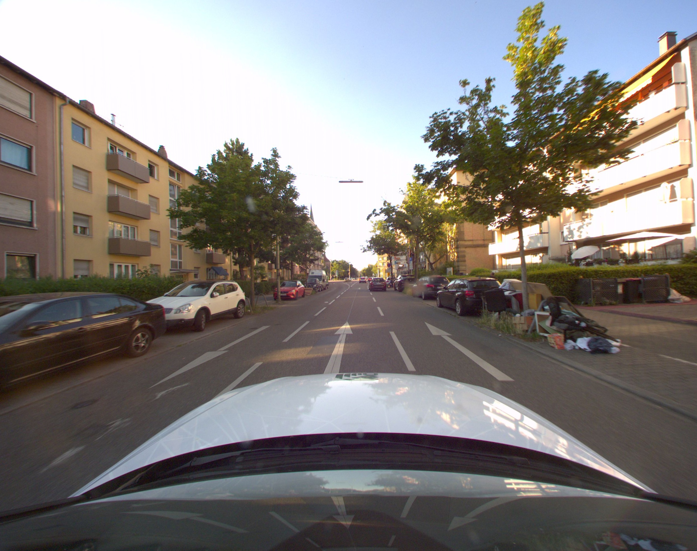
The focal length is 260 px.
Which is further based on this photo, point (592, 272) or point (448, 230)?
point (448, 230)

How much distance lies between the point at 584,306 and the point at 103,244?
26.8m

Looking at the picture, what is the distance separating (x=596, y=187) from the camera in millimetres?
5912

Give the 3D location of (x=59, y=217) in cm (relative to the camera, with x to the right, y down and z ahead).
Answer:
(-1641, -309, 1455)

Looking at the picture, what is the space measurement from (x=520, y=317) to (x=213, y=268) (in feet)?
94.8

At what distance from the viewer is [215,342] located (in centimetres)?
698

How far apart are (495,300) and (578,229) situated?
49.2 ft

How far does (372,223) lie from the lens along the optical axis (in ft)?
125

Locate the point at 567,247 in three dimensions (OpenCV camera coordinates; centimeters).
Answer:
(1696, -204, 2065)

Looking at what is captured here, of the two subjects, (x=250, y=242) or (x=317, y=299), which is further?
(x=317, y=299)

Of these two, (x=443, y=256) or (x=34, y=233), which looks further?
(x=443, y=256)

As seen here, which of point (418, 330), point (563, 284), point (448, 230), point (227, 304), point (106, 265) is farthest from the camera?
point (448, 230)

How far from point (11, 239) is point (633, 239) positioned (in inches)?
1308

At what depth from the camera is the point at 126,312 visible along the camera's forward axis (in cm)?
553

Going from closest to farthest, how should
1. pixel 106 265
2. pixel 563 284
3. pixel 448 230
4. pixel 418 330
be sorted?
1. pixel 418 330
2. pixel 563 284
3. pixel 106 265
4. pixel 448 230

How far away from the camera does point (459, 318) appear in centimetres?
964

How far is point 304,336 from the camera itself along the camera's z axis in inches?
279

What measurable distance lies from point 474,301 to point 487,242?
2915cm

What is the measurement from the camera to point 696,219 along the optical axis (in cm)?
1210

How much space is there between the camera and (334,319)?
9.32 m

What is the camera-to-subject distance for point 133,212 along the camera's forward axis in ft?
59.9

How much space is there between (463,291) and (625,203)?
14668mm

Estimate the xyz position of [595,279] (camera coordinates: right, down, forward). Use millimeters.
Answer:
(10055, 212, 10841)
